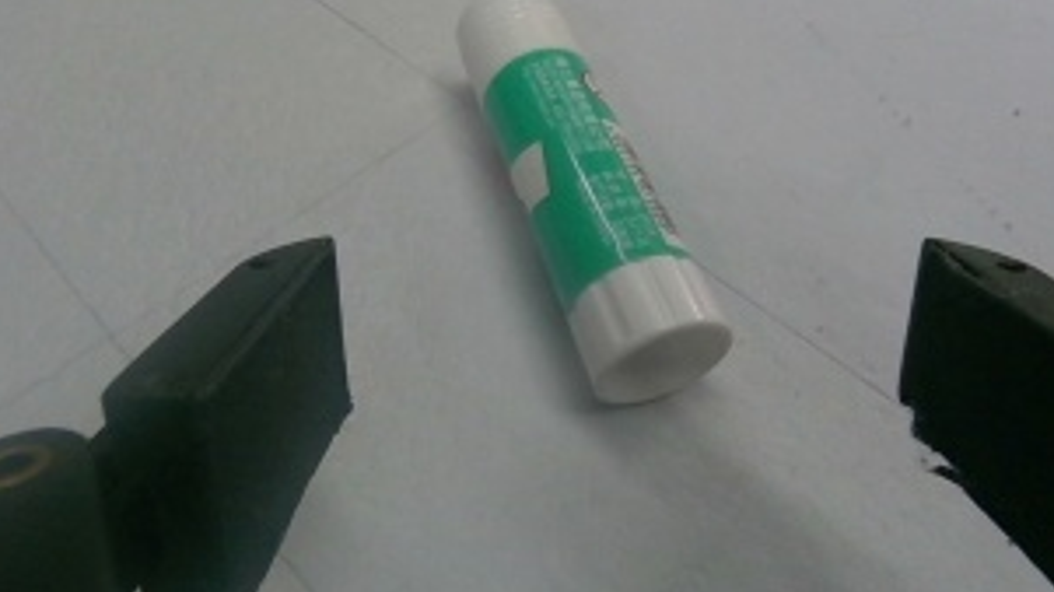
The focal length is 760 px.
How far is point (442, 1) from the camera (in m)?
0.212
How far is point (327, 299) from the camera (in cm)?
9.4
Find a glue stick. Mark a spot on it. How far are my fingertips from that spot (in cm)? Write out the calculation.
Where the fingertips would meet: pixel (615, 285), depth: about 11.2 cm
Glue stick: pixel (653, 334), depth: about 12.3 cm
Ahead = object depth - fingertip depth = 12.3 - 11.2 = 1.1 cm
Right of the fingertips: about 0.7 cm
Down from the fingertips: about 0.9 cm
Total distance = sqrt(ahead^2 + right^2 + down^2) = sqrt(1.1^2 + 0.7^2 + 0.9^2) = 1.6 cm
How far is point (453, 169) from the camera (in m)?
0.175
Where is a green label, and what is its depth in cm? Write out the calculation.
Position in the image: (600, 218)
Opposite edges: (520, 192), (629, 143)
Size in pixels = sqrt((629 - 520)^2 + (192 - 143)^2) = 120 px
Actual size: about 2.3 cm
Depth = focal length * actual size / size in pixels = 760 * 2.3 / 120 = 14.6 cm
